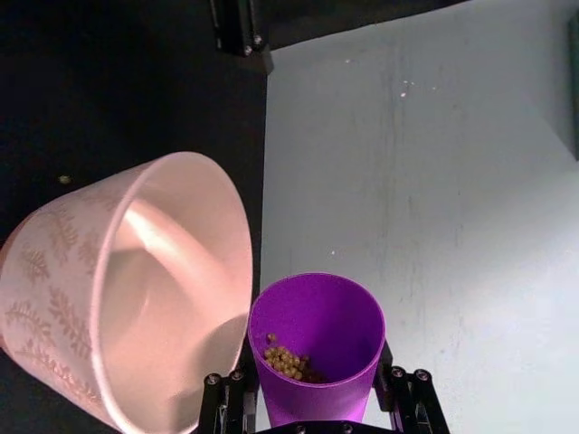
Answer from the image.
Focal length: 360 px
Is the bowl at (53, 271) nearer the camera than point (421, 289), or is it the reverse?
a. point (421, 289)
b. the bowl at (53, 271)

b.

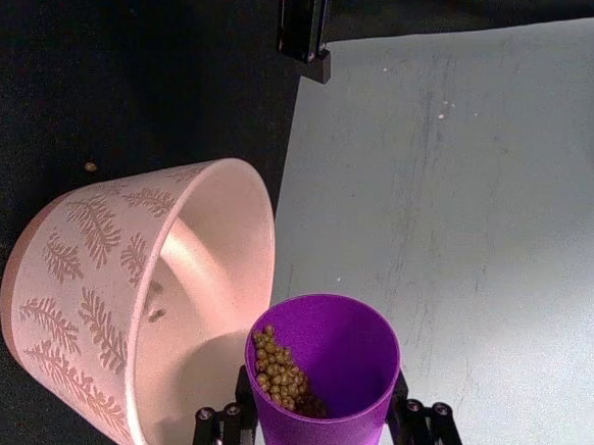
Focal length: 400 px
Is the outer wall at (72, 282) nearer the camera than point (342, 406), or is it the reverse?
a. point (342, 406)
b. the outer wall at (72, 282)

b.

